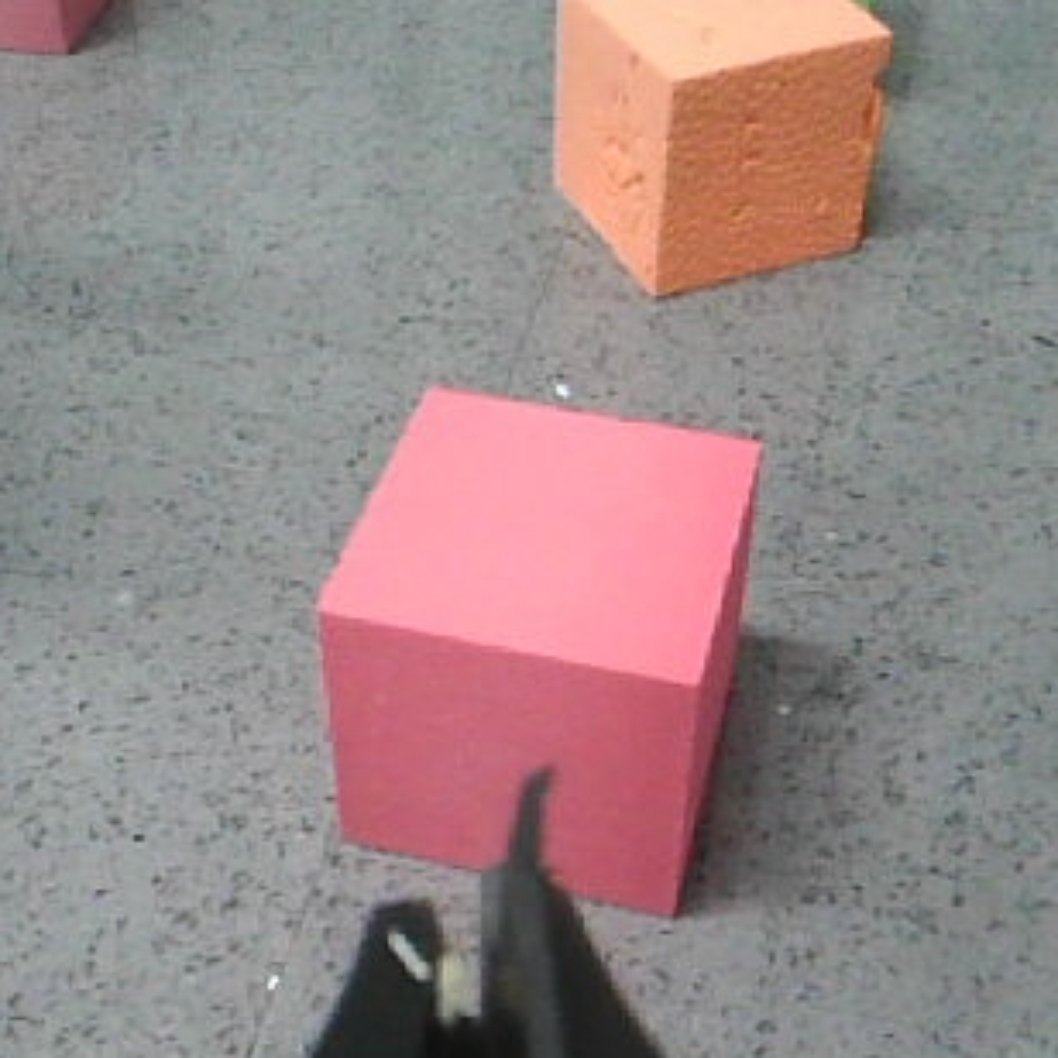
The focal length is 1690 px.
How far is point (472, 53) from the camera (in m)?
0.533
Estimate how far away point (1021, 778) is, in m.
0.313
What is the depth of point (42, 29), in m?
0.531
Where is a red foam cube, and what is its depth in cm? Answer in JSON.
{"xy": [541, 644], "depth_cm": 25.9}
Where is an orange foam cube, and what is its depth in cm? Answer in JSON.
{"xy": [719, 115], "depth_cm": 40.0}
